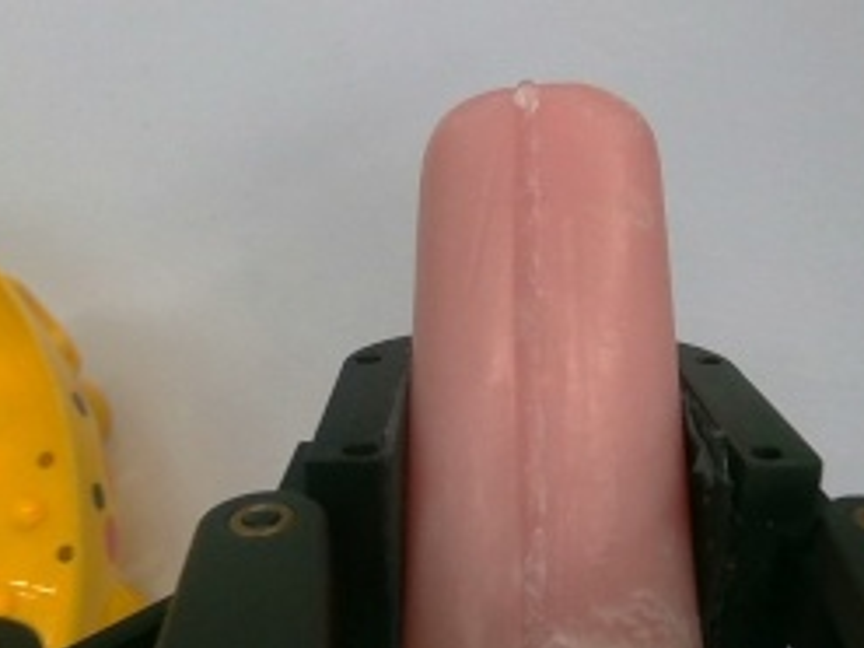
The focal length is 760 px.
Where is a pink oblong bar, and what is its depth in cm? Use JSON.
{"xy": [550, 614], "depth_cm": 7.9}
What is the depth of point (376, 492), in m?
0.080
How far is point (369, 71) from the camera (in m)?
0.248
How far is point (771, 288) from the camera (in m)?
0.232
